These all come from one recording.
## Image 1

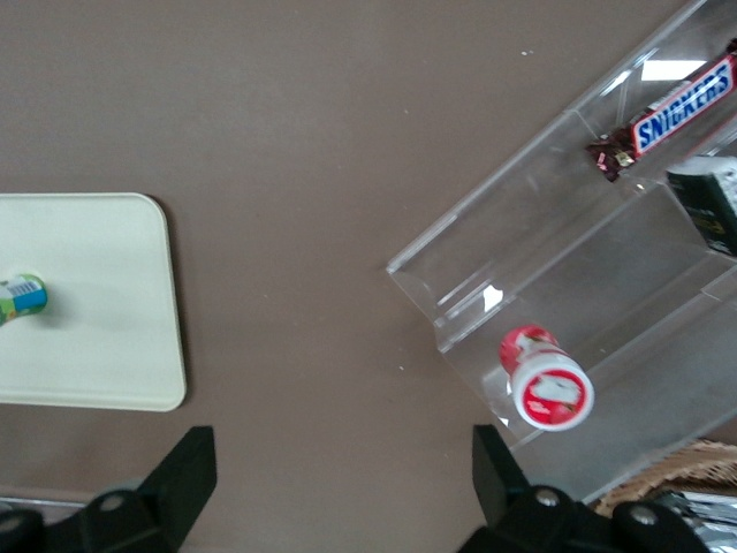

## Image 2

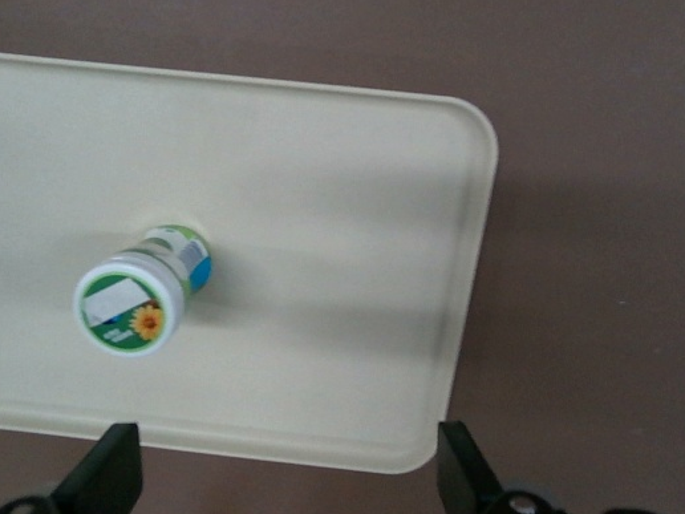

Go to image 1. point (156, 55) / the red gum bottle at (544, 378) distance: 19.1 in
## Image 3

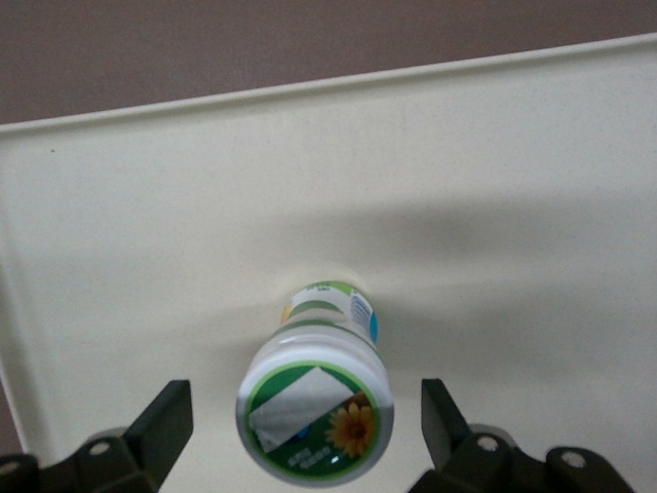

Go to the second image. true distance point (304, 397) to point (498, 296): 6.1 in
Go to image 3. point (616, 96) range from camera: 7.4 in
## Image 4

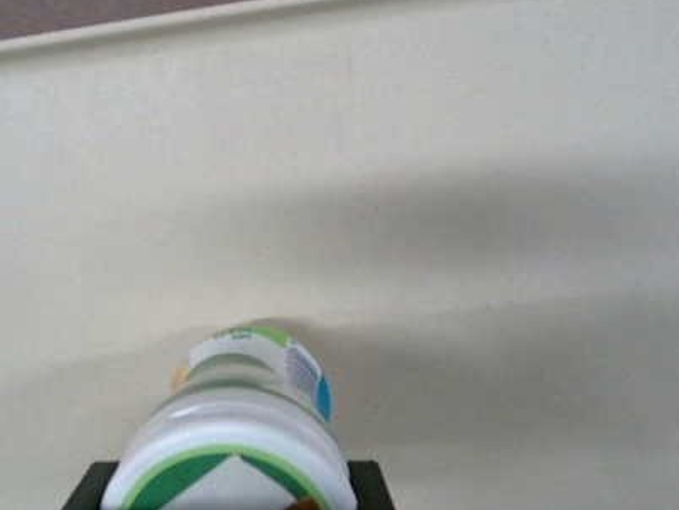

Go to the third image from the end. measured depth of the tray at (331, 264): 13.5 in
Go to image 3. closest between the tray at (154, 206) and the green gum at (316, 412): the green gum
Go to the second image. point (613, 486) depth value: 15.7 in
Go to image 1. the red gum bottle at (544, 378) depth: 12.4 in
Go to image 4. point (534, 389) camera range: 9.2 in
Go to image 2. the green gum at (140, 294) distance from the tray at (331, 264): 5.2 in
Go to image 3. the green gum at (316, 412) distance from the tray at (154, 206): 5.8 in
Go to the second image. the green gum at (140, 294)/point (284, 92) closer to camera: the green gum at (140, 294)
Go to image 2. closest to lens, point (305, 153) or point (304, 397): point (305, 153)
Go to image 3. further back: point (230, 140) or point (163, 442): point (230, 140)
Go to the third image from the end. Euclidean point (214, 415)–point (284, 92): 9.4 in
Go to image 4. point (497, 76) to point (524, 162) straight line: 1.1 in
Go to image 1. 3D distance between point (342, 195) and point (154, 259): 9.2 in
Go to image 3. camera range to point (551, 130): 7.6 in
